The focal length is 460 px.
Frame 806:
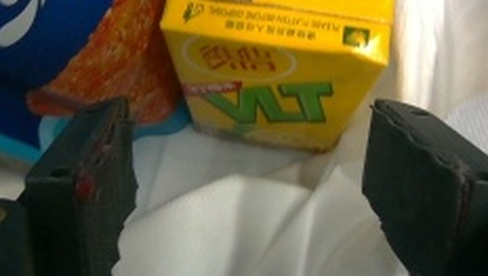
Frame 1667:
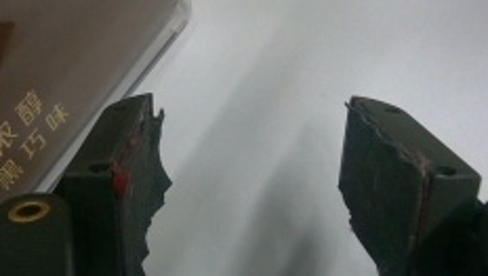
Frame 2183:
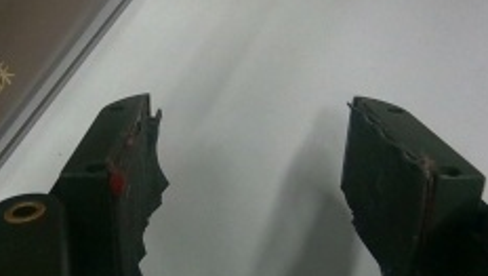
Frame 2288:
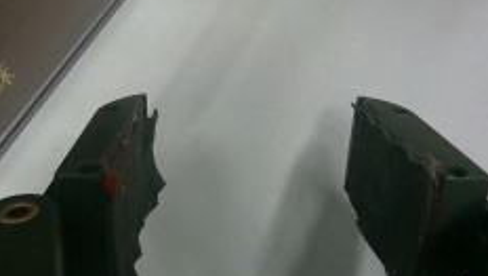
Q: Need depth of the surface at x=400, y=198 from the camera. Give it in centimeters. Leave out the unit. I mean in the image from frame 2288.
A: 7.5
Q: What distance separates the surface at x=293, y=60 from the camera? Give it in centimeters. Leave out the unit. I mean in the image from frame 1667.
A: 14.7
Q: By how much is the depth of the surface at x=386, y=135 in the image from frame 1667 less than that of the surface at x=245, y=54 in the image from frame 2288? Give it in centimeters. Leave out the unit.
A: 5.0
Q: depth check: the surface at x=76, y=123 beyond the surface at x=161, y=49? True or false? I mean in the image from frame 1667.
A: False.
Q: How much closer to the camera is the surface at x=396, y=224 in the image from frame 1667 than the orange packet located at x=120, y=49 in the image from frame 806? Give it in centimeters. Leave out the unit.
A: 6.6
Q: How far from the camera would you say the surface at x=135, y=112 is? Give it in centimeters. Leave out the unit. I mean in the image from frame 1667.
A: 8.5
